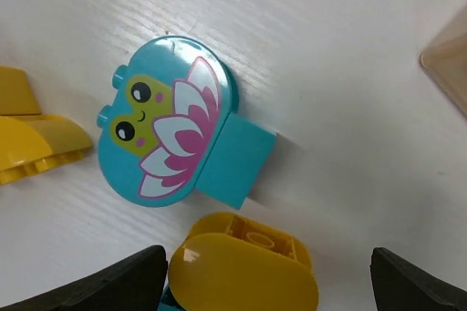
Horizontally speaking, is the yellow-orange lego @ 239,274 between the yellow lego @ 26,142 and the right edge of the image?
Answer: Yes.
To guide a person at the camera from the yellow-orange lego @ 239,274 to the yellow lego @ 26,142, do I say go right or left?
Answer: Left.
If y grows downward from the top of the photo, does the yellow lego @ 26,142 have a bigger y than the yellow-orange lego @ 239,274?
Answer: No.
